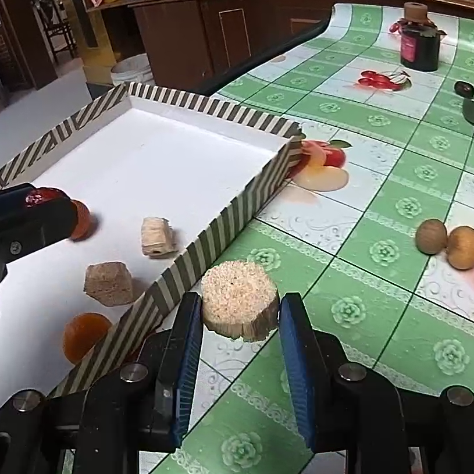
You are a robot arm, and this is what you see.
Q1. After exchanging the two side halves of this picture, would the right half contain the tan round fruit at <465, 242>?
A: no B: yes
A1. A: no

Q2. With the origin at the beige cake-like chunk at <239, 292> and x increasing to the right in the image, is the tan round fruit at <465, 242>'s x coordinate negative or positive?
A: negative B: positive
A2. B: positive

